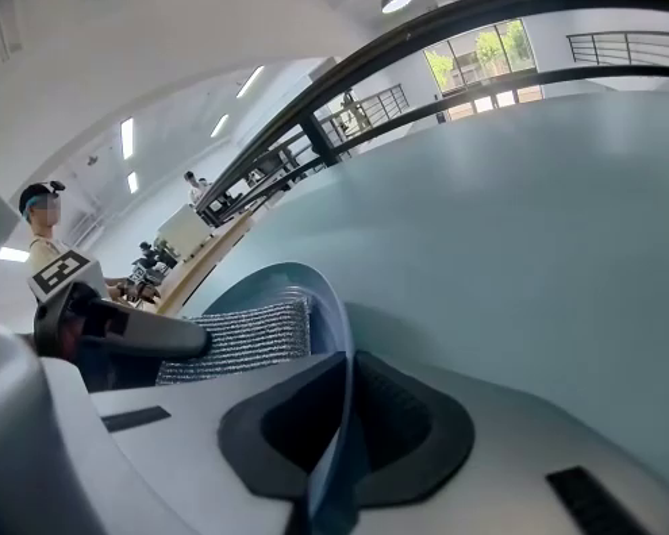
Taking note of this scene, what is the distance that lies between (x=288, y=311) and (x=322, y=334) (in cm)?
3.4

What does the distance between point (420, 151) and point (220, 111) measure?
6525 millimetres

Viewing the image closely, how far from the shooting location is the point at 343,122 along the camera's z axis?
380.4 cm

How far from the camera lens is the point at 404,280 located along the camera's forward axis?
148mm

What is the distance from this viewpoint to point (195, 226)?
1156mm

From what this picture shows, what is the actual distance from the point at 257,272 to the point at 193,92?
5.549 meters

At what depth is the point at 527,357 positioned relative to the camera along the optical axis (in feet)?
0.224

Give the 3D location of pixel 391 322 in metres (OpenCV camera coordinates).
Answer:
(0.037, 0.037, 0.130)

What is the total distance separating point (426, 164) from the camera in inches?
10.56

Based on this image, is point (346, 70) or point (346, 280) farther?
point (346, 70)

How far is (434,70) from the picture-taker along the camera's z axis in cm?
372.4

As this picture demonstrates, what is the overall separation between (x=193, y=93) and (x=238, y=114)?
177.9 centimetres

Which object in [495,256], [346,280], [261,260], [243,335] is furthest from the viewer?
[261,260]

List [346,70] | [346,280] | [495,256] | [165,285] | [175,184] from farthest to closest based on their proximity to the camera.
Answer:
[175,184]
[165,285]
[346,70]
[346,280]
[495,256]

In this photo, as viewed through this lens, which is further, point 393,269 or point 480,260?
point 393,269

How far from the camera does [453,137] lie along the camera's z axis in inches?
11.52

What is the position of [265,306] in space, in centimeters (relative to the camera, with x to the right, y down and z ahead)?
(-6.9, 3.9, 20.0)

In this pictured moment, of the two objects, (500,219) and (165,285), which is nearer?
(500,219)

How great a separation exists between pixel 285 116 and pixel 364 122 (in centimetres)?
420.1

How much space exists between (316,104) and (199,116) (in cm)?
578.4

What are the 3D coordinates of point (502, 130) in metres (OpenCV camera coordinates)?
(0.263, -0.216, 0.218)

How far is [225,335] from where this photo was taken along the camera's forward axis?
0.151m

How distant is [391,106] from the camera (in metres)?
4.442
